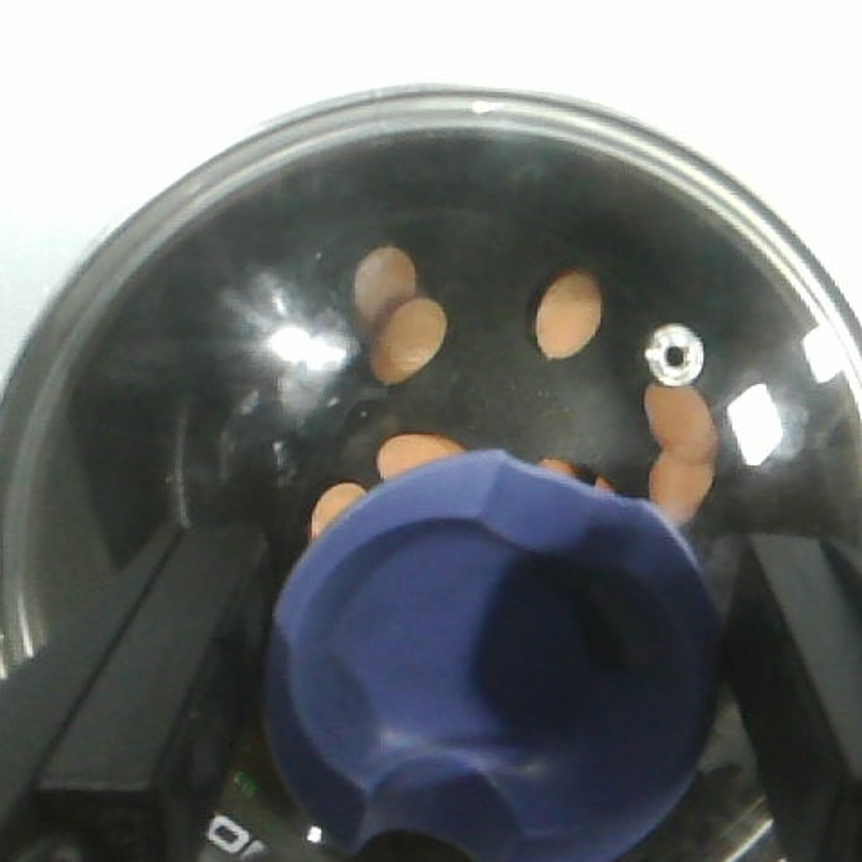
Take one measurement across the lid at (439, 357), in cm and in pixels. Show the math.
Real size ≈ 15.3 cm
Endpoints: (0, 406), (850, 313)
Apparent size = √((850 - 0)² + (406 - 313)²) = 855 px
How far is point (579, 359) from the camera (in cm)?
24.5
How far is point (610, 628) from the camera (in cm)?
11.4
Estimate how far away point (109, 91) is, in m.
0.233
